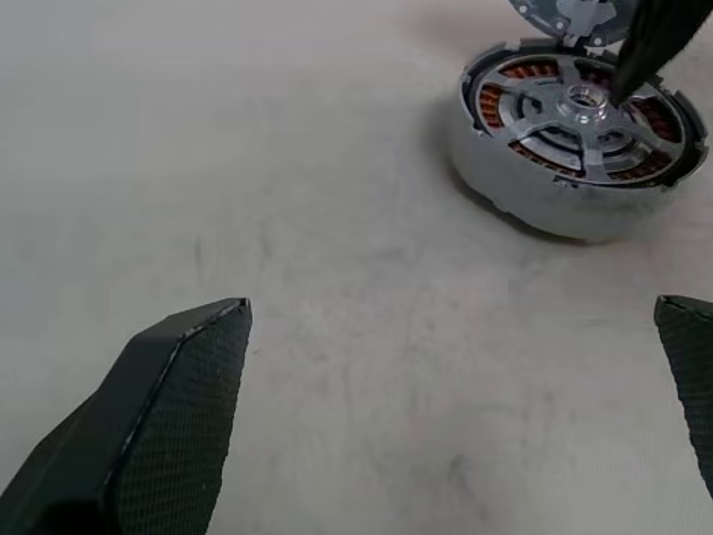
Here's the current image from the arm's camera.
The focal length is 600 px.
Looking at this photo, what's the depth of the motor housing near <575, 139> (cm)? roughly 21.3 cm
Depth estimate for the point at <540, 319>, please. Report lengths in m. roughly 0.190 m
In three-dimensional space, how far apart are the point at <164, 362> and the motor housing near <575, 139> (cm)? roughly 18.2 cm
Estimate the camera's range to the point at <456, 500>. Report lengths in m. roughly 0.152 m
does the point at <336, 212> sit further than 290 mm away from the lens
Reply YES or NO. NO
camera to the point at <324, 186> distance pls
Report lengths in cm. roughly 22.4 cm
